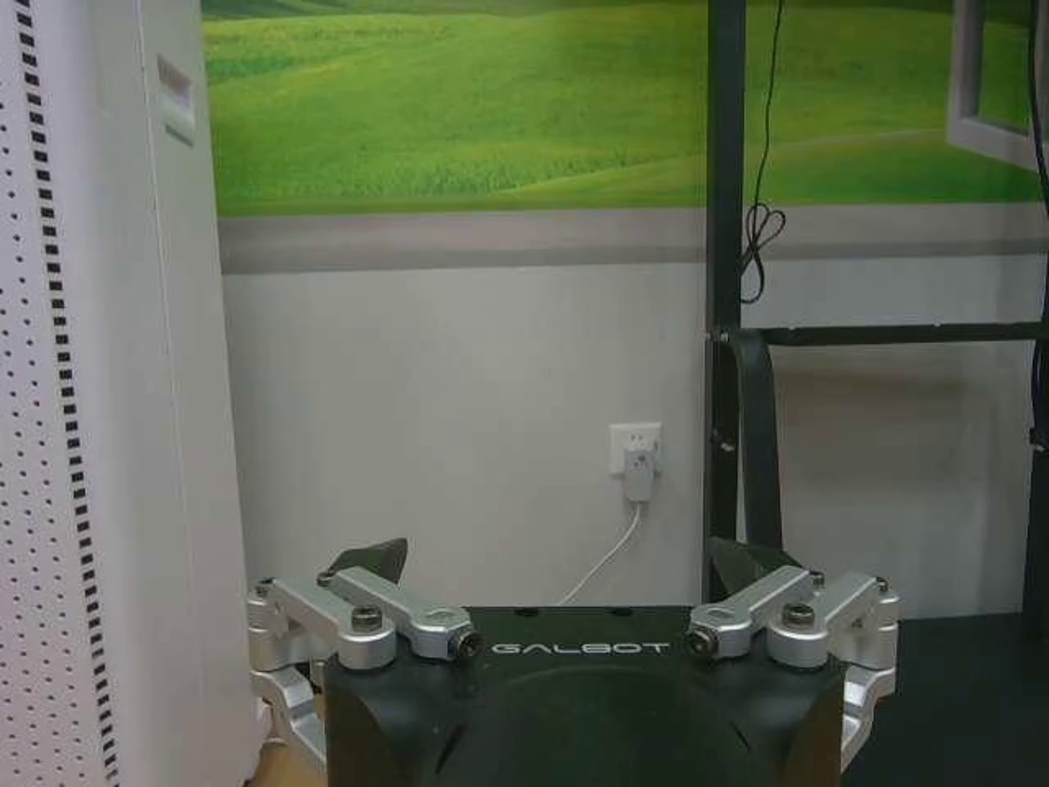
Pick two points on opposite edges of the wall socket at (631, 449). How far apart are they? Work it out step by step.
Real size: about 8.1 cm
Opposite edges: (610, 449), (661, 449)
Size in the image = 661 - 610 = 51 px
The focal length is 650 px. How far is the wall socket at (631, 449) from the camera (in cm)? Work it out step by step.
Distance from the camera = focal length * real size / size in the image = 650 * 8.1 / 51 = 103.2 cm
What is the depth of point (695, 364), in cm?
103.8
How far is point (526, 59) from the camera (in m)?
0.96
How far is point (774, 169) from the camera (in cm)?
100.8
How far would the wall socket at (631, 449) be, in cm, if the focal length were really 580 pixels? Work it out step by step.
Distance from the camera = focal length * real size / size in the image = 580 * 8.1 / 51 = 92.1 cm
